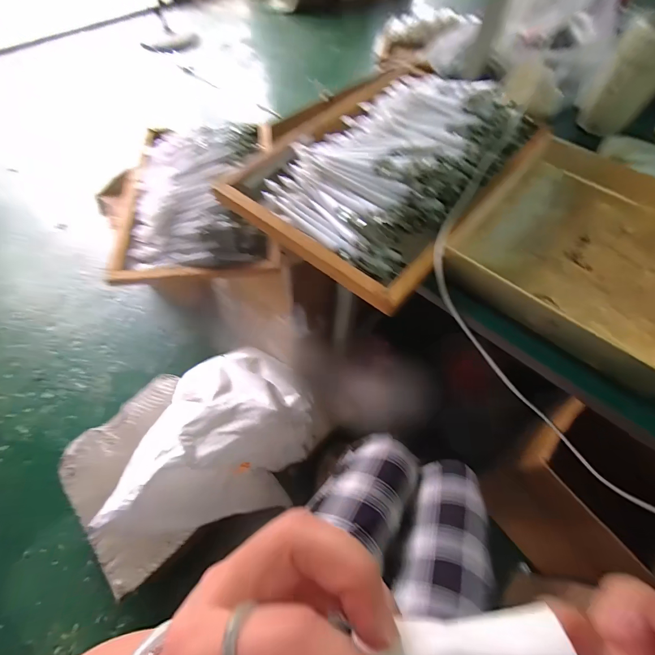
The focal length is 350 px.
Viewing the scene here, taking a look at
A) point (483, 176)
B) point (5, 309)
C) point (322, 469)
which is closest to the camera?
point (483, 176)

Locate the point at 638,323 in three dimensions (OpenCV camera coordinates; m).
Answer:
(0.366, -0.004, 0.406)

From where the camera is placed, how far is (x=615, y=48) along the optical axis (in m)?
0.549

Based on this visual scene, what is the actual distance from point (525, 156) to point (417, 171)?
8.30 inches

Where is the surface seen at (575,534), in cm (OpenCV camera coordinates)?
(49.1, 40.9, 68.3)

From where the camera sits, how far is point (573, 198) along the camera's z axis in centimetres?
52.4

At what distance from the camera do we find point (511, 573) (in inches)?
36.81

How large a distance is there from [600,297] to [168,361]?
4.168ft

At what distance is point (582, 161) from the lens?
0.542m

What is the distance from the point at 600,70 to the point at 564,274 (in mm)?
426

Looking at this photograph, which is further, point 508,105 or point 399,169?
point 508,105

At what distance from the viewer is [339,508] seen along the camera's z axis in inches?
19.81

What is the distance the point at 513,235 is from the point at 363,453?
405 millimetres

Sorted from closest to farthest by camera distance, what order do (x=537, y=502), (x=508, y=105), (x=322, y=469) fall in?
(x=508, y=105)
(x=537, y=502)
(x=322, y=469)

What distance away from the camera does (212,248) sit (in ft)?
2.017

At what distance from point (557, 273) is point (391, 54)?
113.9 cm

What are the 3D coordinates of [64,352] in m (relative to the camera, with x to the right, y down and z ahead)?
(-0.968, 0.091, 1.271)

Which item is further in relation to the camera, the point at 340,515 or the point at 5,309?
the point at 5,309

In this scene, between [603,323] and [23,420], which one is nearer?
[603,323]

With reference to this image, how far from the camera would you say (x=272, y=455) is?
859mm

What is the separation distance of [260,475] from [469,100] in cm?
86.6

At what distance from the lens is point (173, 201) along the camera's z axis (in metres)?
0.641

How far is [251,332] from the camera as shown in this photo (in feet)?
3.550
